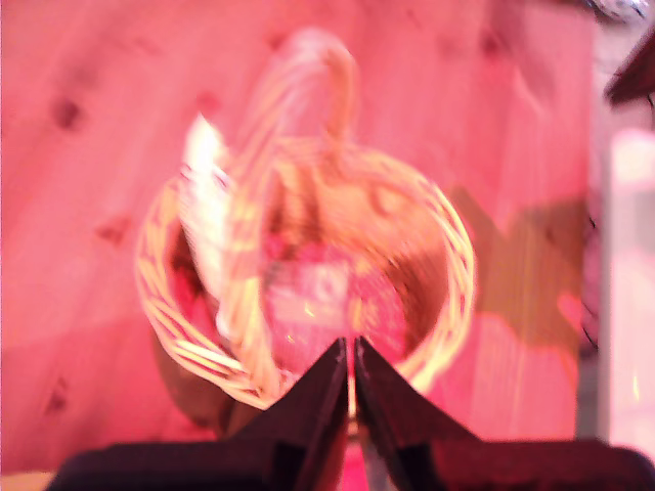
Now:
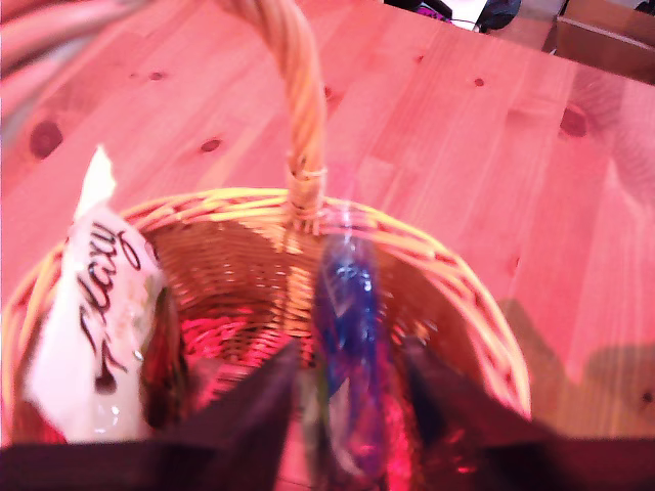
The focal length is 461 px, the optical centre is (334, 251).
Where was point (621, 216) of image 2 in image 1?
[525, 111]
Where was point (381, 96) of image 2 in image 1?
[333, 35]
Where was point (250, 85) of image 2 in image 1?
[222, 39]
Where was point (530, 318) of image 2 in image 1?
[469, 196]
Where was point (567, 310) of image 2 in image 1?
[493, 186]
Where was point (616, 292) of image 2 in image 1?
[525, 168]
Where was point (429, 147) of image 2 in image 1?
[379, 76]
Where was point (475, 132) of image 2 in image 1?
[413, 58]
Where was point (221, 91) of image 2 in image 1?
[199, 47]
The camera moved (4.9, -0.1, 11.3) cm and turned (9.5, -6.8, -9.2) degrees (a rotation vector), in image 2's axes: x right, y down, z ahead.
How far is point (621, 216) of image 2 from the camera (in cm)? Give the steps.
In image 1: (525, 111)
Lens distortion: small
Corrected for the turn = (525, 111) rotated by (-9.5, 6.8, 9.2) degrees = (600, 222)
Shift in x = 600 − 621 = -21 px
Pixels from centre = 600 − 334 = 266 px
Depth = (focal length × move right − pixels from centre × move ahead) / shift = (461 × 4.9 − 266 × 11.3) / (-21) = (2258.9 − 3005.8) / (-21) = -746.9 / (-21) = 35.6 cm
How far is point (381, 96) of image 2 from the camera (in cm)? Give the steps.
In image 1: (333, 35)
Lens distortion: small
Corrected for the turn = (333, 35) rotated by (-9.5, 6.8, 9.2) degrees = (413, 127)
Shift in x = 413 − 381 = 32 px
Pixels from centre = 413 − 334 = 79 px
Depth = (focal length × move right − pixels from centre × move ahead) / shift = (461 × 4.9 − 79 × 11.3) / 32 = (2258.9 − 892.7) / 32 = 1366.2 / 32 = 42.7 cm
